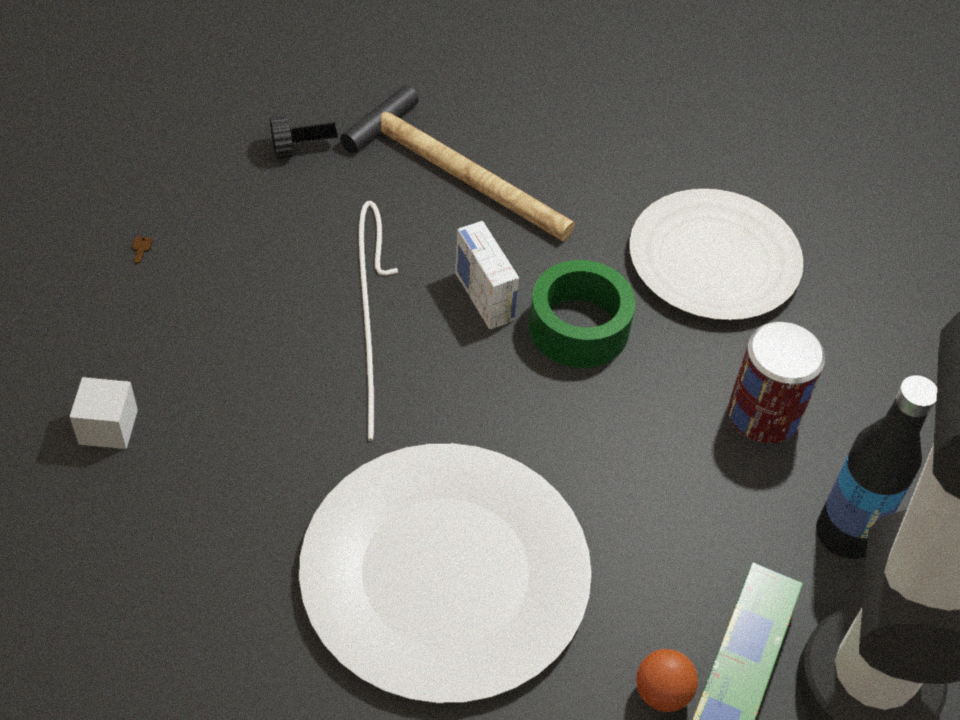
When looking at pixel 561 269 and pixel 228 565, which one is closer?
pixel 228 565

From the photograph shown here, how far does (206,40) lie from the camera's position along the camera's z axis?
5.615 ft

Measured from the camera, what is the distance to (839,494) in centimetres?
125.9

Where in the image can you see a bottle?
(876, 471)

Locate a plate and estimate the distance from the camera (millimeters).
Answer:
(445,573), 1275 millimeters

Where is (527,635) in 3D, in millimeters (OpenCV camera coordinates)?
(42, 246, 1234)

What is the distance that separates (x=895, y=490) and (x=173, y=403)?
69.5 cm

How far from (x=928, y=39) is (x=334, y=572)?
1.069 m

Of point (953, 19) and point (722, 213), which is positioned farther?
point (953, 19)

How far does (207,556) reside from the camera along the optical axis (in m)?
1.278

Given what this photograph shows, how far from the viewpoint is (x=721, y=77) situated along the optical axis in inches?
67.57

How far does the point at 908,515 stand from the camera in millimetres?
1009

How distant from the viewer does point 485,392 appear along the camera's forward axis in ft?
4.615

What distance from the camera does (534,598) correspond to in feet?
4.136

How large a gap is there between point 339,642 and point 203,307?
421 millimetres

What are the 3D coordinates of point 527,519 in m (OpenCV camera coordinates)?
(0.045, 0.151, 1.308)

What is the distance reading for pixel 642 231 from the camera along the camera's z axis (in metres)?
1.532

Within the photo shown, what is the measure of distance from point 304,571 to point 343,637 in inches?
2.94

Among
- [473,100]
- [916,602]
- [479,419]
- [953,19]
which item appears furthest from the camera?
[953,19]
